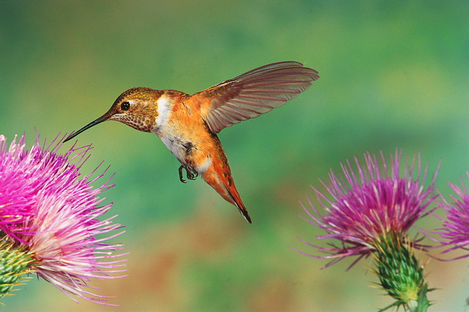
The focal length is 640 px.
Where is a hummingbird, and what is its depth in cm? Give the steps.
Location: (208, 117)
Opposite edges: (65, 140), (317, 78)
Size in pixels = √((317 − 65)² + (140 − 78)²) = 260 px
Real size ≈ 9.5 cm
Depth = focal length × real size / size in pixels = 640 × 9.5 / 260 = 23.4 cm
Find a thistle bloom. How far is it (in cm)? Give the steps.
Location: (376, 221)
Opposite edges: (355, 158), (407, 307)
Size in pixels = √((407 − 355)² + (307 − 158)²) = 158 px
Real size ≈ 4.7 cm
Depth = focal length × real size / size in pixels = 640 × 4.7 / 158 = 19.0 cm
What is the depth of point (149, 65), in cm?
28.9
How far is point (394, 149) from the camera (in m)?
0.281
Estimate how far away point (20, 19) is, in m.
0.294
